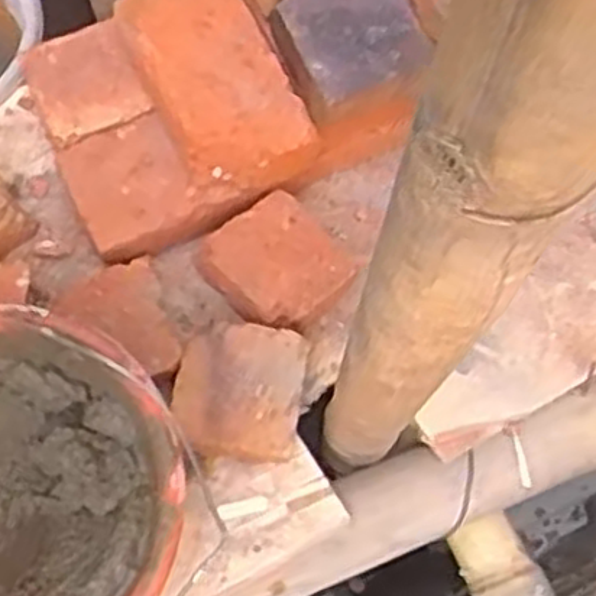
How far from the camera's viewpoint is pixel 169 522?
1.906 ft

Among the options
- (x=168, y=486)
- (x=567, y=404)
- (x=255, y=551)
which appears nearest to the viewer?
(x=168, y=486)

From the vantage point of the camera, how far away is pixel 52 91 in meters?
0.787

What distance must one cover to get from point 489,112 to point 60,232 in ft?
2.081

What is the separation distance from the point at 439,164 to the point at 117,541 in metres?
0.422

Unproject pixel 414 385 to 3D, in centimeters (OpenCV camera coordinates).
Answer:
(5.8, 4.4, 47.8)

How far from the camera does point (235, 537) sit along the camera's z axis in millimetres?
729

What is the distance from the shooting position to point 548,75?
0.189 metres

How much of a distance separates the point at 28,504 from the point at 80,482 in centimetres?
4.5

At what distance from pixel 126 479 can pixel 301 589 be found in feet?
0.627

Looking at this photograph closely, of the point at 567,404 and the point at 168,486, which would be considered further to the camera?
the point at 567,404

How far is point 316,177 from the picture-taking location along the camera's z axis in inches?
32.64

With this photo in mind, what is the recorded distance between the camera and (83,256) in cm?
79.8

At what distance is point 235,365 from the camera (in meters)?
0.731

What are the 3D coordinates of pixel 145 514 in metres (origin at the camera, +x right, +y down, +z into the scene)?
(-0.099, 0.140, 0.614)

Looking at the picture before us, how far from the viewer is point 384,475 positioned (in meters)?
0.771

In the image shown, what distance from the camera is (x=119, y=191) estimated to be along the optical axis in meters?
0.761

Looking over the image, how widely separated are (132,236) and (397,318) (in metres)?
0.402

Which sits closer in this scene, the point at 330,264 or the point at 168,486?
the point at 168,486

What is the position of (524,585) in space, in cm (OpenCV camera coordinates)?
(19.2, 24.3, 81.8)

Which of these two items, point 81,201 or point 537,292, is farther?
point 537,292

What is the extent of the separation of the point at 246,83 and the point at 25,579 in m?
0.401

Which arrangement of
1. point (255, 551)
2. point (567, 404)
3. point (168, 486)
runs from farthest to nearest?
point (567, 404)
point (255, 551)
point (168, 486)
